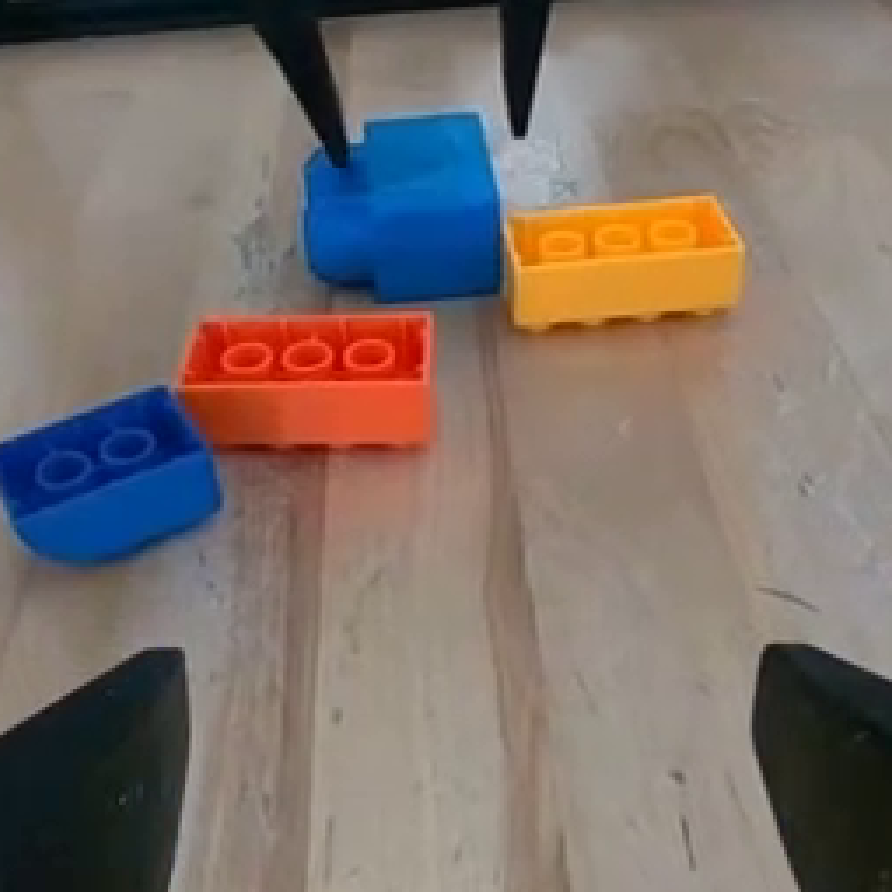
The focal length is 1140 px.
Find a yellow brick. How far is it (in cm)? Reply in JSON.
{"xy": [624, 257], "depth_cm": 32.1}
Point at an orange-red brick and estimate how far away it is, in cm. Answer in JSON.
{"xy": [309, 379], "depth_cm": 28.8}
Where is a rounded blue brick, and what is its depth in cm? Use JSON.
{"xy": [96, 473], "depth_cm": 26.9}
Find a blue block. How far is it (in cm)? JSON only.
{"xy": [407, 204], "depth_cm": 33.1}
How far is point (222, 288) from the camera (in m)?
0.36
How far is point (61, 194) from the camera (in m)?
0.42
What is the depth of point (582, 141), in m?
0.42
